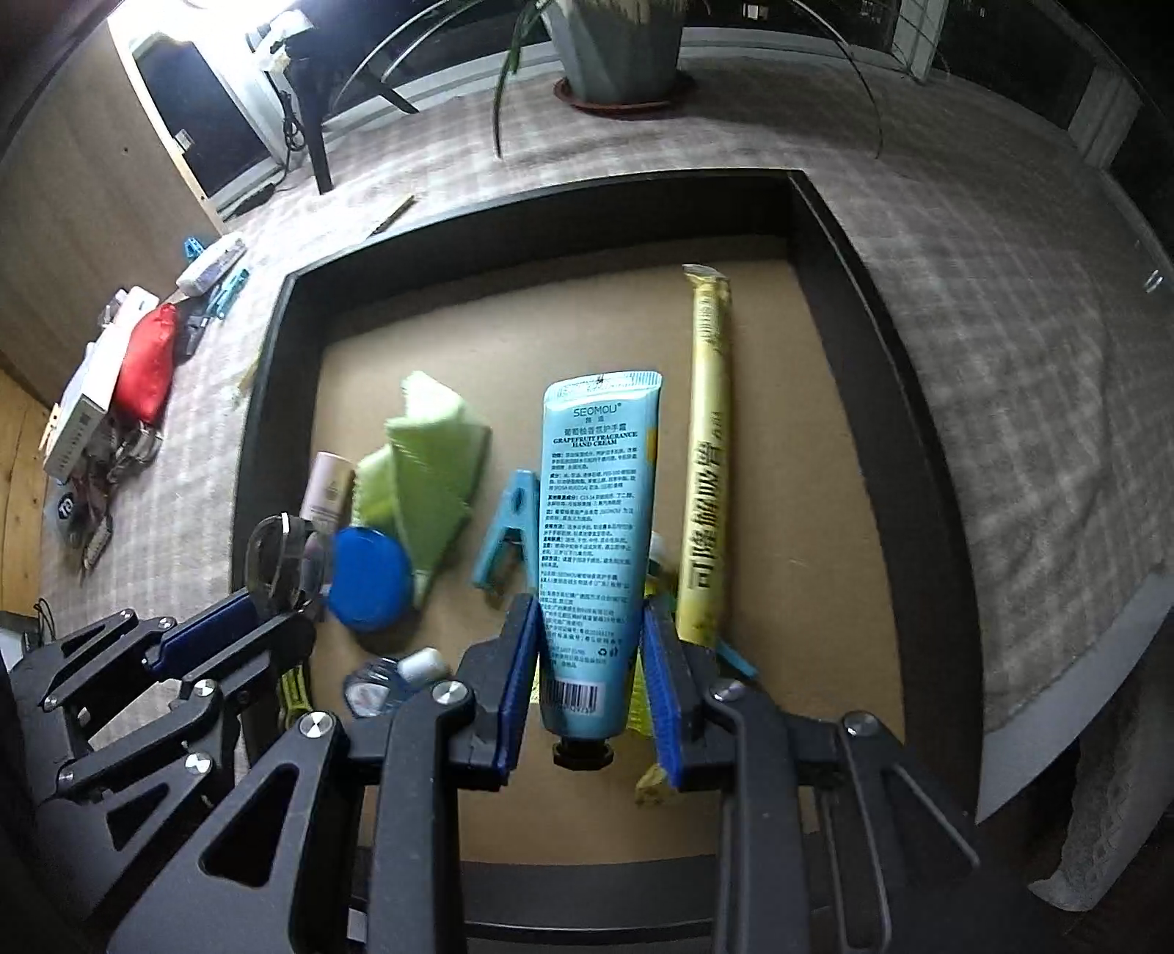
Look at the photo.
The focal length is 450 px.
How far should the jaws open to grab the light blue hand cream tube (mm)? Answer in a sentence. To grasp the light blue hand cream tube, the gripper must open about 28 mm.
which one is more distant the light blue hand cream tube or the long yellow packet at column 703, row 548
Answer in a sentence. Given the light blue hand cream tube and the long yellow packet at column 703, row 548, the farther one from the lens is the long yellow packet.
